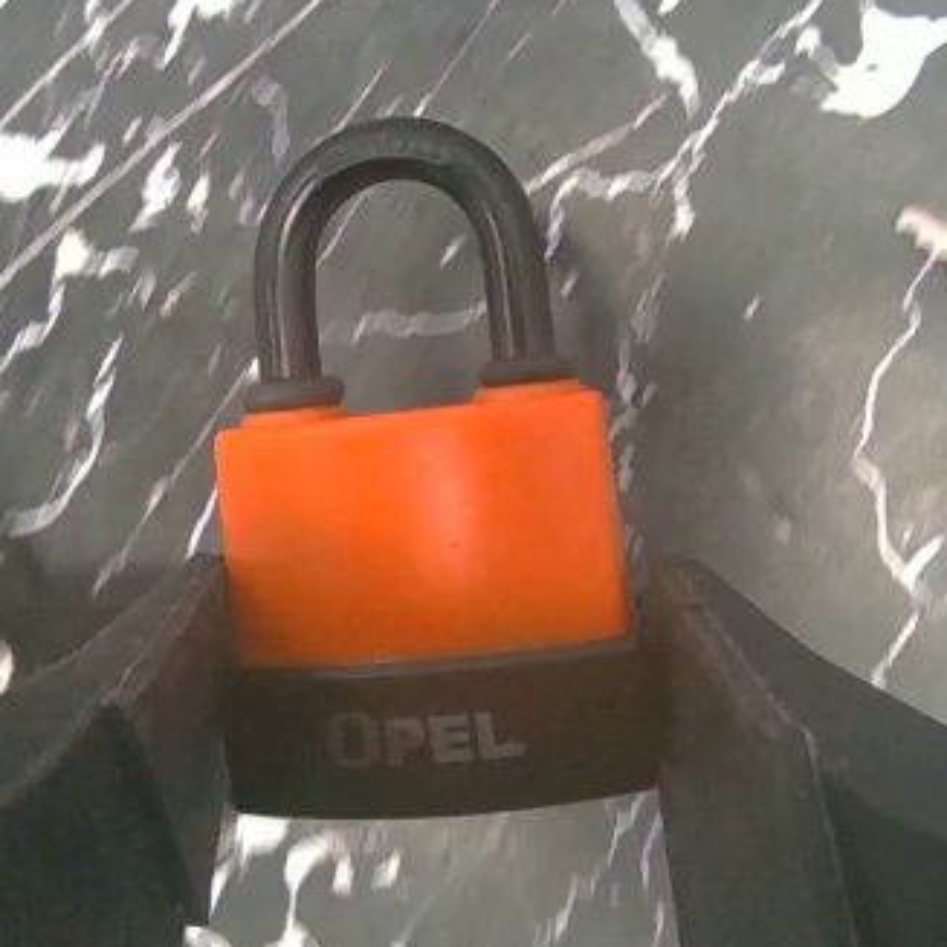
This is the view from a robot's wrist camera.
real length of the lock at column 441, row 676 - 78mm
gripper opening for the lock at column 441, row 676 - 42mm
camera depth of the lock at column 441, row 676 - 128mm
